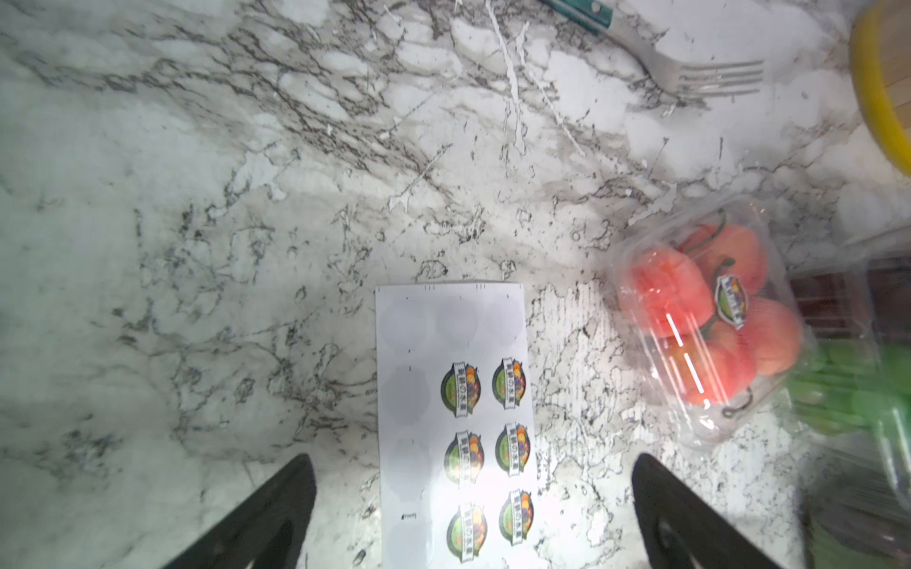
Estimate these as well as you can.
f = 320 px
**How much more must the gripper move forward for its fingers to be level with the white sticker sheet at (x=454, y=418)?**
About 4.3 centimeters.

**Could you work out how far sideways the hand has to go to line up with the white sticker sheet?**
0.5 centimeters to the left, approximately.

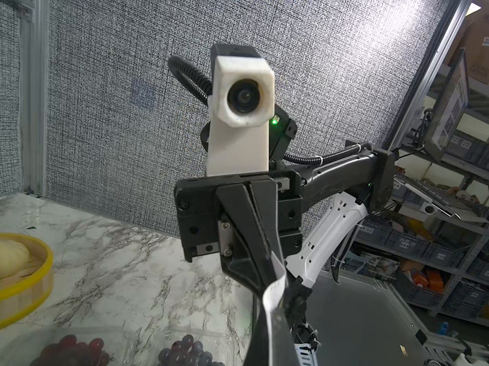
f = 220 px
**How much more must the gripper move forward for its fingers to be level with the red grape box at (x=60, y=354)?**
About 9.4 centimeters.

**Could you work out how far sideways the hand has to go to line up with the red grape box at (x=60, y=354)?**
25.6 centimeters to the left, approximately.

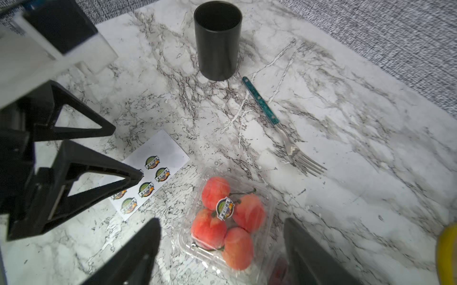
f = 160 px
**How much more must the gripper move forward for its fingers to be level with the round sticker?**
About 7.7 centimeters.

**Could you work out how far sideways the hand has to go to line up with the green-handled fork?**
8.7 centimeters to the right, approximately.

